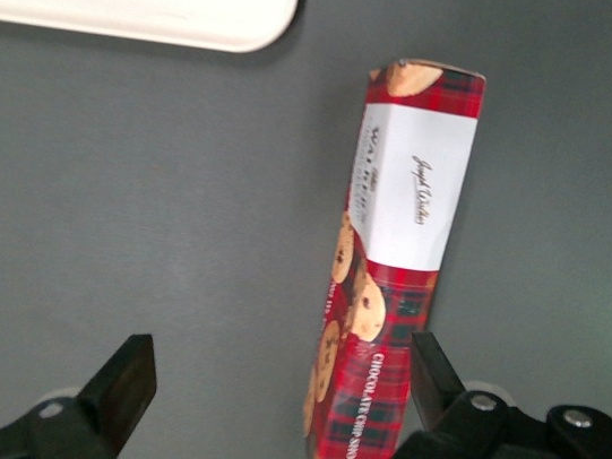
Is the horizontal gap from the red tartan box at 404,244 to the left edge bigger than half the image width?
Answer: yes
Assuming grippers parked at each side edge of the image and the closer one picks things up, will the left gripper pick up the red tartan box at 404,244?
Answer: no
